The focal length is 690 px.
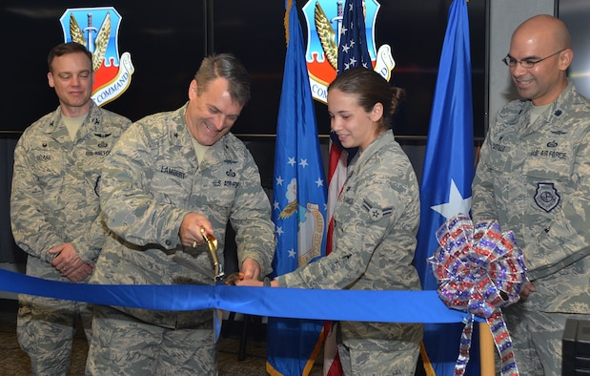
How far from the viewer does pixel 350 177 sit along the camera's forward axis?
244 centimetres

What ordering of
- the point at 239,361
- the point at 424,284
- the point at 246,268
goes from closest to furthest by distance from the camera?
the point at 246,268
the point at 424,284
the point at 239,361

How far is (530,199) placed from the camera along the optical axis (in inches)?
101

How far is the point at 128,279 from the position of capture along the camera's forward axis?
8.23ft

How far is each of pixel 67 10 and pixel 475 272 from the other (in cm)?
387

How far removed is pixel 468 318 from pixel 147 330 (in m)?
1.20

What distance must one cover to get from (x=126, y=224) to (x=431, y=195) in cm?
155

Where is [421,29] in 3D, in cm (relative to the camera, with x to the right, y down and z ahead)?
(71, -89, 387)

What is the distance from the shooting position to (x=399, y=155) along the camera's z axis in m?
2.32

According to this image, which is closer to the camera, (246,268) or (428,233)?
(246,268)

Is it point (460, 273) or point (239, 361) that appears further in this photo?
point (239, 361)

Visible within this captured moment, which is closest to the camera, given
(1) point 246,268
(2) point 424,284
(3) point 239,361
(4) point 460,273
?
(4) point 460,273

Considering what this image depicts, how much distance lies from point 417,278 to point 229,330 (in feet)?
8.59

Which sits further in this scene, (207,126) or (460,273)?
(207,126)

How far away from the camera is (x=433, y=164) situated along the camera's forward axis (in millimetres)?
3279

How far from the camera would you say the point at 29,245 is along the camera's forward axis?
10.4 ft

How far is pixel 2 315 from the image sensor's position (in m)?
5.36

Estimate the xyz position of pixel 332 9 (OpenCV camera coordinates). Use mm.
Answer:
(217, -1045, 4031)

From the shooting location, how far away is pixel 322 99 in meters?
4.12

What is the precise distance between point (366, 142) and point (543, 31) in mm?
828

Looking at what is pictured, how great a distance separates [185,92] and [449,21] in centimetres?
188

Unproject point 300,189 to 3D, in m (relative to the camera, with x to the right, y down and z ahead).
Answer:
(0.03, 0.01, 3.51)

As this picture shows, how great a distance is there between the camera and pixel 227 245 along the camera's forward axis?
4.63m
